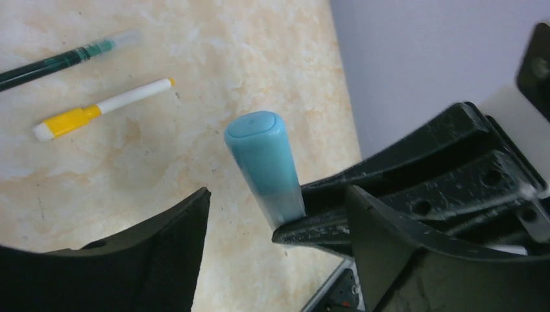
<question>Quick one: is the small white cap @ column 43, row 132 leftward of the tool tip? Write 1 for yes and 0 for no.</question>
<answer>1</answer>
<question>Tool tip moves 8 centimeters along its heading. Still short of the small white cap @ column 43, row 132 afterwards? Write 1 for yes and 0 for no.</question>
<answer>0</answer>
